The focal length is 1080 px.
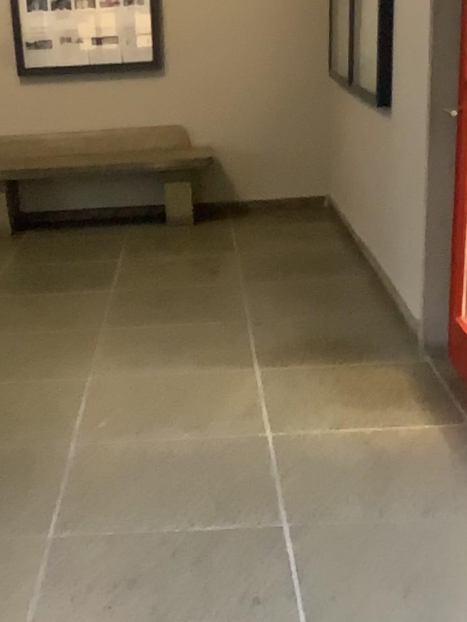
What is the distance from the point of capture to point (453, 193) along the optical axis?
3889mm

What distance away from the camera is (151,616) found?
2.67 meters

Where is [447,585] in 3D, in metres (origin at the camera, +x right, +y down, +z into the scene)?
(0.55, 0.70, 2.76)

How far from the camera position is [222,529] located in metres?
3.09

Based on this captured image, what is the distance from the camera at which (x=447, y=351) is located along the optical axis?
4.03 meters

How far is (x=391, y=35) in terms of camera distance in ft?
15.7

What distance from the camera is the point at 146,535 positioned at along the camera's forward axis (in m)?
3.08

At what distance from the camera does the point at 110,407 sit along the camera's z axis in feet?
13.2

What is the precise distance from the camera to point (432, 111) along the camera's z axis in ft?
13.5

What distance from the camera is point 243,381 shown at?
167 inches

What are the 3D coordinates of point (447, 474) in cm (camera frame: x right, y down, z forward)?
(66, 51, 338)
